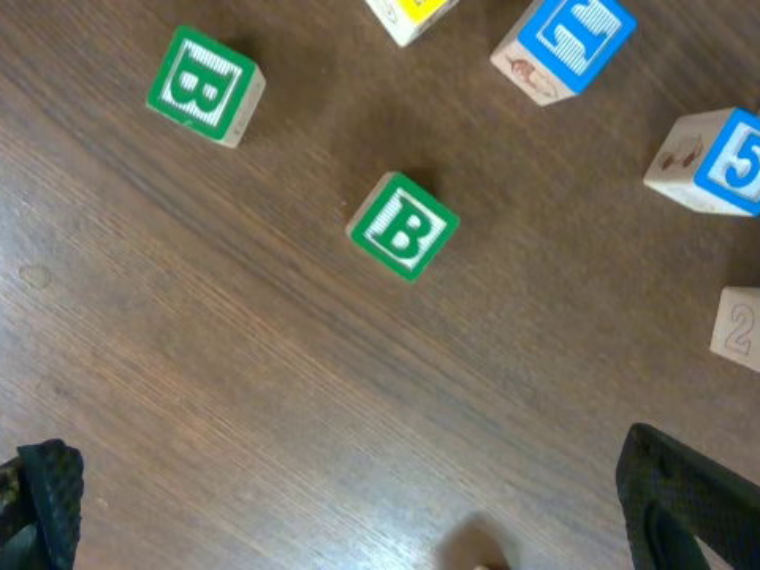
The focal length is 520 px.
Looking down the gripper's axis, how far ahead of the tips is the pale block seen at (725, 157)?
[1] 166 mm
[2] 116 mm
[3] 236 mm
-> 2
Seen from my wrist camera, is the pale block seen at (725, 157) above or below my line, and how far?
[1] up: 33 mm
[2] down: 33 mm
-> 1
which way to nudge the arm for the pale block seen at (725, 157), left or right
[1] right
[2] left
-> 1
